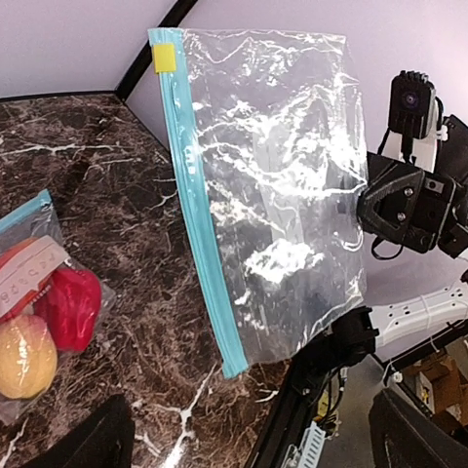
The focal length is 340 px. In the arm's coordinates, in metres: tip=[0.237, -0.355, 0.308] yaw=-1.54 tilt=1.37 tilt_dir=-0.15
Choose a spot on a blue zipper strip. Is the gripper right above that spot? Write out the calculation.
Blue zipper strip: pixel (174, 83)
Going straight down, the gripper lands: below the picture
Offset right in the picture: about -0.068 m
Offset up in the picture: about 0.117 m
Picture right, in the arm's axes = (cos(yaw), sin(yaw)) = (cos(-1.54), sin(-1.54)) = (0.031, -1.000)
Picture up, in the arm's axes = (-sin(yaw), cos(yaw)) = (1.000, 0.031)
Move = offset right * picture right + offset up * picture up = -0.068 * (0.031, -1.000) + 0.117 * (1.000, 0.031) = (0.115, 0.072) m
Goal = tip + move = (0.237, -0.355) + (0.115, 0.072) = (0.352, -0.283) m
Length of the move = sqrt(0.115^2 + 0.072^2) = 0.136 m
Lined up (within 0.02 m)? 0.136 >= 0.02, so no
